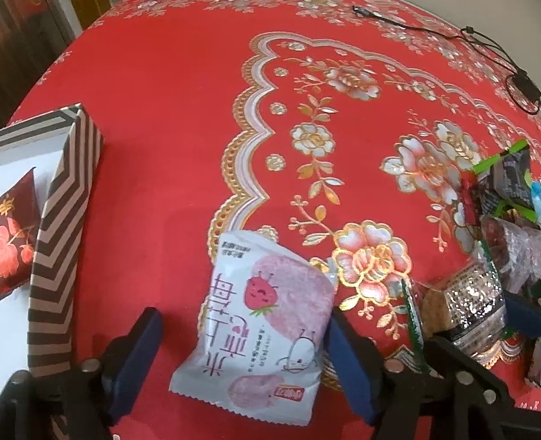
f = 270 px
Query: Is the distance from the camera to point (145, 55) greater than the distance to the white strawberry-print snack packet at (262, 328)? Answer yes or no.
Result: Yes
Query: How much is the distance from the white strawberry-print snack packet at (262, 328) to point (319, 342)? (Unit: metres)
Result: 0.025
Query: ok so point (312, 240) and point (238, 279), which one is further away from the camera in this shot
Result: point (312, 240)
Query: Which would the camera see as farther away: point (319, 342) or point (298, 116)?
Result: point (298, 116)
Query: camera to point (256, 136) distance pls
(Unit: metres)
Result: 0.155
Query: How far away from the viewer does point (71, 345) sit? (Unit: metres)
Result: 0.095
